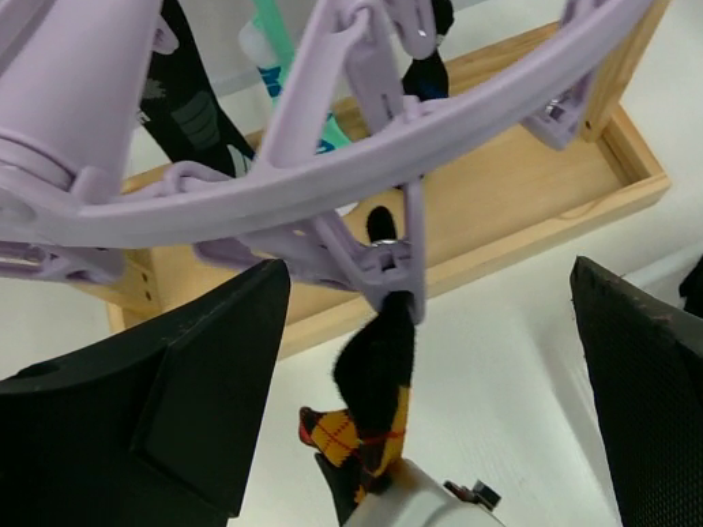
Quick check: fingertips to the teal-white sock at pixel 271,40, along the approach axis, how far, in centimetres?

33.5

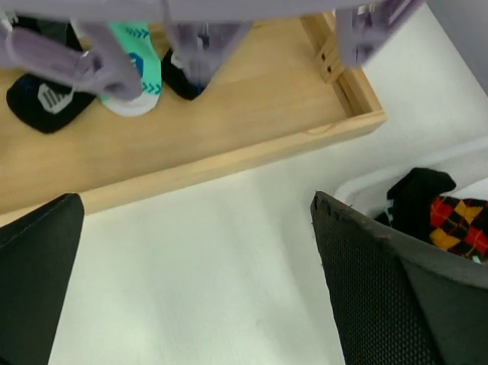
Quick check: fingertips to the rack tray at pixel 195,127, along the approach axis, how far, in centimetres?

30.9

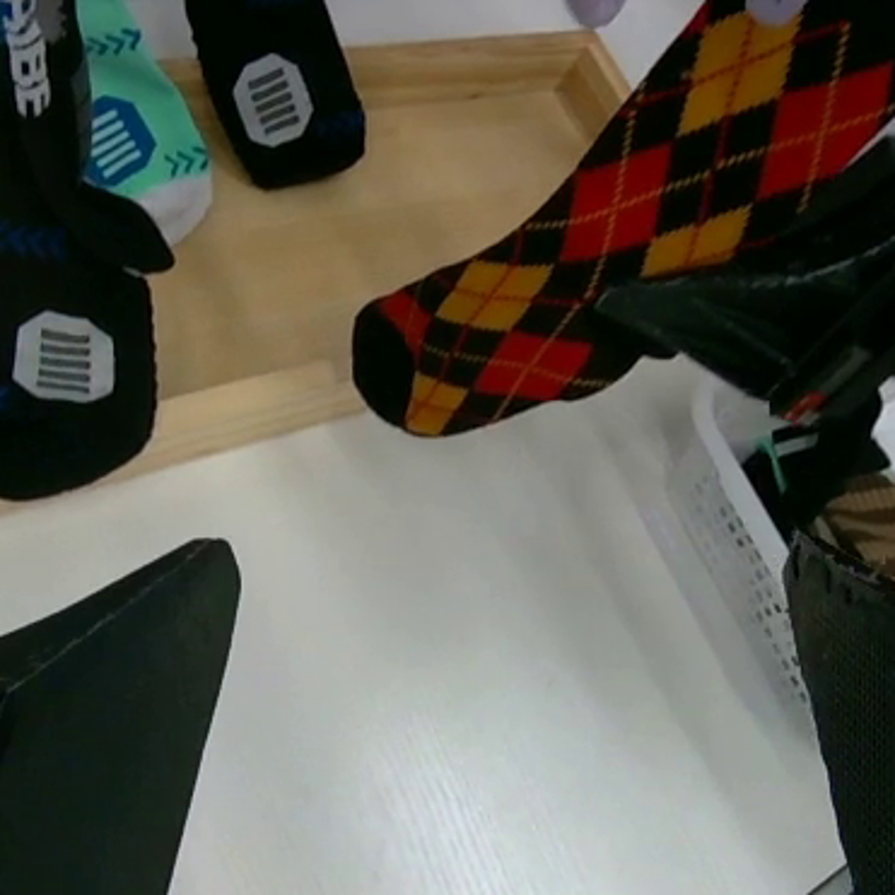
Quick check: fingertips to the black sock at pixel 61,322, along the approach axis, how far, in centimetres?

25.4

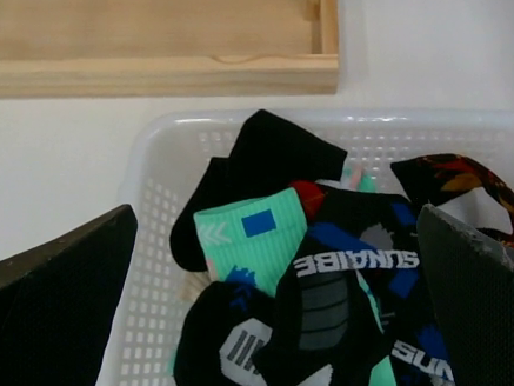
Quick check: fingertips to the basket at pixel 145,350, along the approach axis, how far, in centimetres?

2.0

